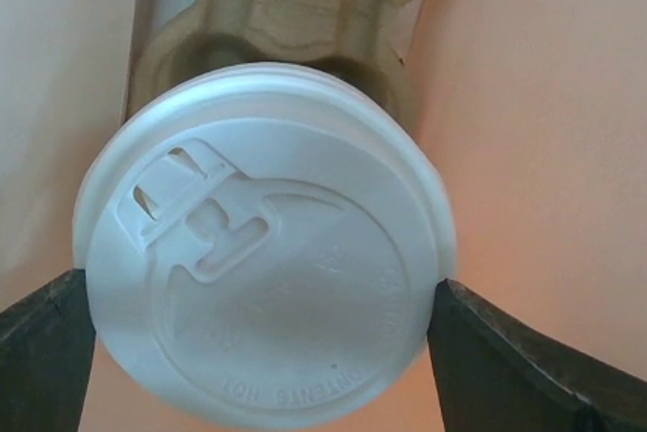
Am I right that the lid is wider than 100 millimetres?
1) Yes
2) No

2)

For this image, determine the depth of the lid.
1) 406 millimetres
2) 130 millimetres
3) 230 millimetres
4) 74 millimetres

2)

